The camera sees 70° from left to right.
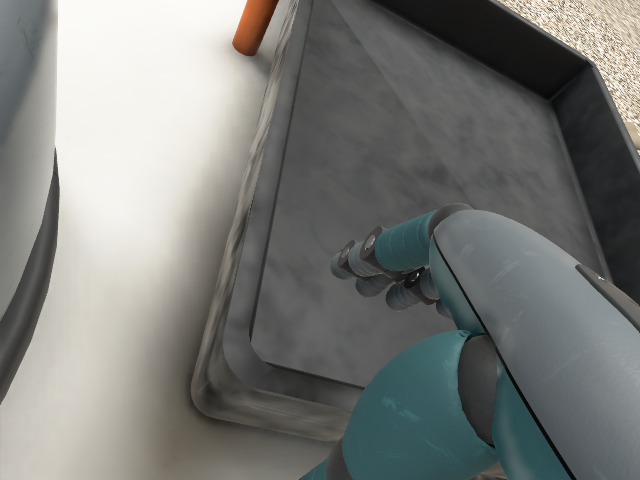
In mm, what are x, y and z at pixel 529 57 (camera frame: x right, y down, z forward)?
(329, -287, 717)

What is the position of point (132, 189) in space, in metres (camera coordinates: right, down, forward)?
(-0.140, -0.038, 0.342)

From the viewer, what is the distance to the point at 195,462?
26.8 cm

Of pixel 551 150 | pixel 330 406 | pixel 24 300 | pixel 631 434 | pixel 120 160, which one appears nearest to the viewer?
pixel 631 434

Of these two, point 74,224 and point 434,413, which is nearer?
point 434,413

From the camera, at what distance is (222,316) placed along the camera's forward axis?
0.26 m

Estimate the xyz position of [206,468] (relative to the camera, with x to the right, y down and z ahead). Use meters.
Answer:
(-0.067, 0.135, 0.269)

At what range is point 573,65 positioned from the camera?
0.72 metres

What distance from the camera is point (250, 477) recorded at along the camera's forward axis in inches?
10.92

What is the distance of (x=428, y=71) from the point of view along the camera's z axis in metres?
0.64

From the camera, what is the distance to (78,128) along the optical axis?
34.8 cm

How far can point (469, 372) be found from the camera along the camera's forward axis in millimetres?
92

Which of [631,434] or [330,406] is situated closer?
[631,434]

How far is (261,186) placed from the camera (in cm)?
27.9

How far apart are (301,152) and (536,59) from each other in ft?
1.64

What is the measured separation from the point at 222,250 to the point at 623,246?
499mm

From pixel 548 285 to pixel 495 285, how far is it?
1.1 centimetres

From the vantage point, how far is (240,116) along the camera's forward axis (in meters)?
0.43

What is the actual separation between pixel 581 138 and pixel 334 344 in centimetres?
56.2

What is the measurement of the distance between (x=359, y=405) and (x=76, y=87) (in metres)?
0.37

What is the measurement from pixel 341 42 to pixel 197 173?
0.30 m

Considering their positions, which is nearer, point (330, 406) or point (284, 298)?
point (330, 406)

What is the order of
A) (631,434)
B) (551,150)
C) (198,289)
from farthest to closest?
(551,150), (198,289), (631,434)
